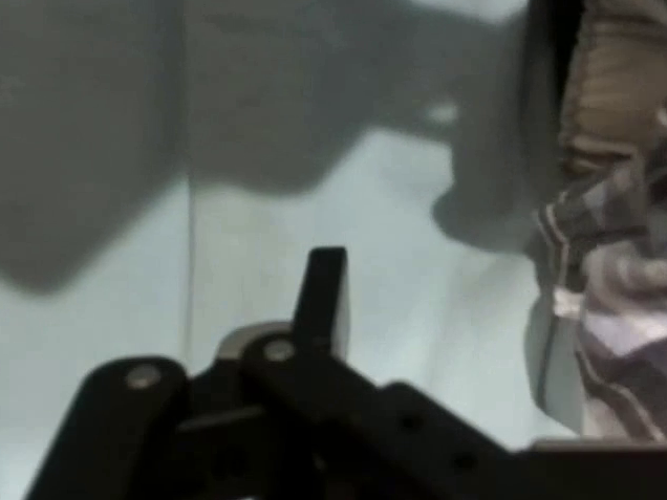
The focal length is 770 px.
Which sits closer to the camera, point column 469, row 205 or point column 473, row 441, in this frame?
point column 473, row 441
farther from camera: point column 364, row 161 than point column 644, row 461?
Yes
How far is point column 317, row 309 from me, looking through this camera (metres)? Number only.
0.131
